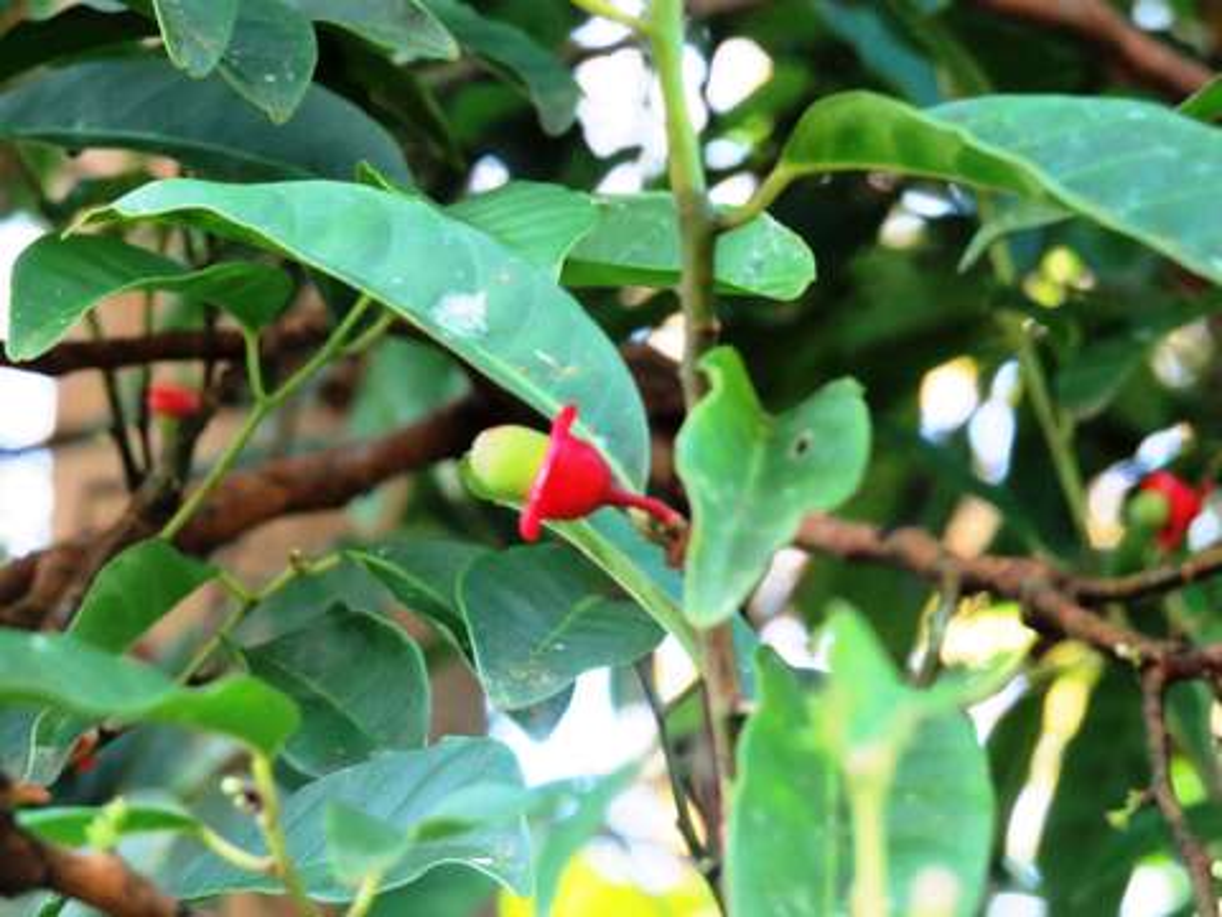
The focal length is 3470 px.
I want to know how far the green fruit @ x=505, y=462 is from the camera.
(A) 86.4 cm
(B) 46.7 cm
B
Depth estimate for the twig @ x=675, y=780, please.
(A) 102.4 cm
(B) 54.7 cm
B
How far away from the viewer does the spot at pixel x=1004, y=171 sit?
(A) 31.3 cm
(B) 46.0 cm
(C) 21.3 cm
B
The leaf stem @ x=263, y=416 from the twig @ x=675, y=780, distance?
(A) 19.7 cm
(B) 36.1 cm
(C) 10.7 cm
C
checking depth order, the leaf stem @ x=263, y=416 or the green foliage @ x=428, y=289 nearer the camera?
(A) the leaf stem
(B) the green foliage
B
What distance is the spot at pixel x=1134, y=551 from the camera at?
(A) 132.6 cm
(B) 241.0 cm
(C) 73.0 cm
C
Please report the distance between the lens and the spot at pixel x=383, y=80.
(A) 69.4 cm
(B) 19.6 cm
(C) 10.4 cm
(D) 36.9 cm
A
